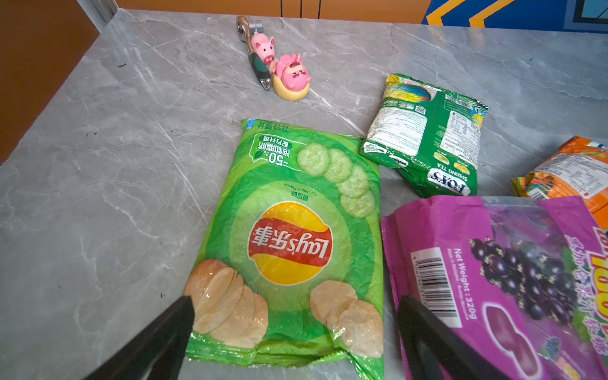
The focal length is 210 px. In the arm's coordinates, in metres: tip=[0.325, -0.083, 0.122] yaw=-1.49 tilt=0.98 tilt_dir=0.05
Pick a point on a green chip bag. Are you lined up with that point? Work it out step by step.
Green chip bag: at (283, 287)
Where the gripper would land if lowered vertically: (289, 312)
Offset right in the picture ≈ -0.005 m
Offset up in the picture ≈ 0.018 m
Picture right, in the arm's axes = (cos(yaw), sin(yaw)) = (cos(-1.49), sin(-1.49)) = (0.081, -0.997)
Picture up, in the arm's axes = (-sin(yaw), cos(yaw)) = (0.997, 0.081)
Move = offset right · picture right + offset up · picture up = -0.005 · (0.081, -0.997) + 0.018 · (0.997, 0.081) = (0.018, 0.006) m
Goal = tip + move = (0.325, -0.083) + (0.018, 0.006) = (0.343, -0.077) m
Distance to move = √(0.018² + 0.006²) = 0.019 m
Lined up (within 0.02 m)? 0.019 < 0.02, so yes
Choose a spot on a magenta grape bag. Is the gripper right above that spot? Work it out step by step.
Magenta grape bag: at (511, 256)
Where the gripper would land if lowered vertically: (289, 312)
Offset right in the picture ≈ 0.163 m
Offset up in the picture ≈ 0.031 m
Picture right, in the arm's axes = (cos(yaw), sin(yaw)) = (cos(-1.49), sin(-1.49)) = (0.081, -0.997)
Picture up, in the arm's axes = (-sin(yaw), cos(yaw)) = (0.997, 0.081)
Move = offset right · picture right + offset up · picture up = 0.163 · (0.081, -0.997) + 0.031 · (0.997, 0.081) = (0.044, -0.160) m
Goal = tip + move = (0.325, -0.083) + (0.044, -0.160) = (0.369, -0.243) m
Distance to move = √(0.044² + (-0.160)²) = 0.166 m
Lined up (within 0.02 m)? 0.166 ≥ 0.02, so no
